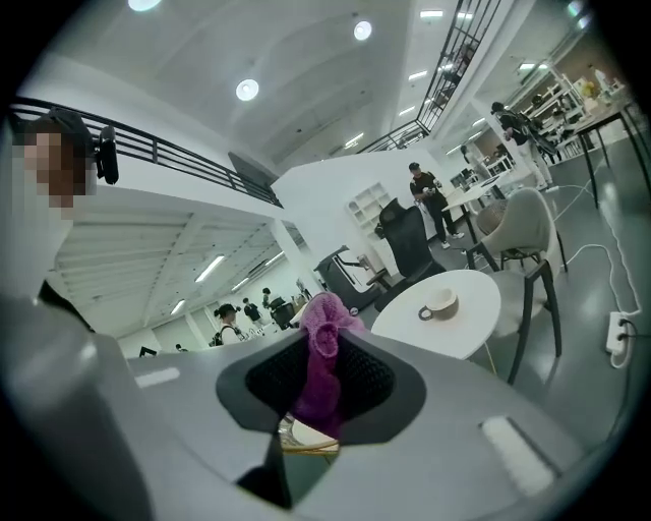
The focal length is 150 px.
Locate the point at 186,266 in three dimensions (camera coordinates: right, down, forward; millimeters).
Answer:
(-2972, 254, 2642)

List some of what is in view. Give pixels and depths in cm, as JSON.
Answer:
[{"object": "purple cloth", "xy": [324, 358], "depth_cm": 9.8}]

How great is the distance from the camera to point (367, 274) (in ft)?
8.33

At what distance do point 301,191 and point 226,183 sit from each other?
176.2 cm

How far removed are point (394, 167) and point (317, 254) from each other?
2755mm

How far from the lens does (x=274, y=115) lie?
3.23 meters

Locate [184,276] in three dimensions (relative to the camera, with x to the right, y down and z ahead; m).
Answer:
(-3.274, 0.513, 2.832)

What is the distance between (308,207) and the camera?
3.63 m

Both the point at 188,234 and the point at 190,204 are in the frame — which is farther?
the point at 188,234

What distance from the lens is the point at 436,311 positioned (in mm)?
337

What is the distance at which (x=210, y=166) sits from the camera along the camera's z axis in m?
2.24

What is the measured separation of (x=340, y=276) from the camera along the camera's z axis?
8.009 feet

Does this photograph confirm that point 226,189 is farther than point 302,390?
Yes

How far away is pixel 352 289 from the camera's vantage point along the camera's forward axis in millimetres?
2412

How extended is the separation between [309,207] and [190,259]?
2927 mm

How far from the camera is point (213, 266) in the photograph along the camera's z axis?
284.3 cm

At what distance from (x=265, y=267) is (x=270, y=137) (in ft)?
12.97

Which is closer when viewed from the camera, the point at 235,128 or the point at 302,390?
the point at 302,390
